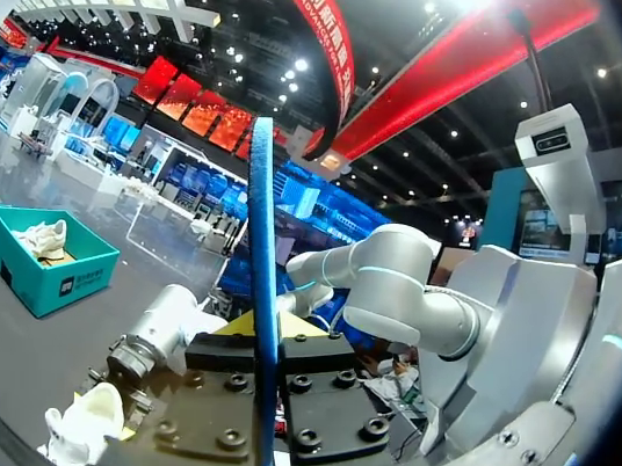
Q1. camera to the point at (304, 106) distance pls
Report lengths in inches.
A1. 233.6 in.

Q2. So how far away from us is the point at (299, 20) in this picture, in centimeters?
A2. 303.2 cm.

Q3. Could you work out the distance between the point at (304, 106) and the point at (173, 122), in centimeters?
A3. 380.7 cm.

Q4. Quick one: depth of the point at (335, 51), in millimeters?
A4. 3514 mm.

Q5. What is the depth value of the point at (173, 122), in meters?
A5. 5.755 m.

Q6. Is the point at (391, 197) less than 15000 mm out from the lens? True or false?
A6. True.

